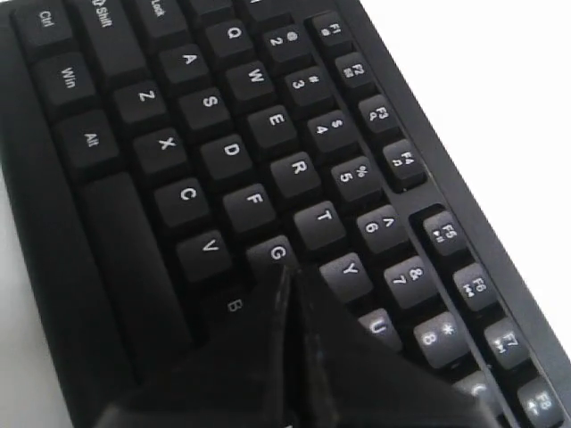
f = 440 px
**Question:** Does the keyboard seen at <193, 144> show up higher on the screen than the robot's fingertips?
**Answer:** yes

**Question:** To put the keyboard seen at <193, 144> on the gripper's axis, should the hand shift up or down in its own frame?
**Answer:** up

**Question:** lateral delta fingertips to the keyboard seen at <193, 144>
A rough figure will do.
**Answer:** left 3 centimeters

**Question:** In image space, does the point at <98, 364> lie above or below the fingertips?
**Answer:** below

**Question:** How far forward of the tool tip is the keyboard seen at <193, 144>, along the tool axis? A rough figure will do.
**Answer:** 4 centimeters

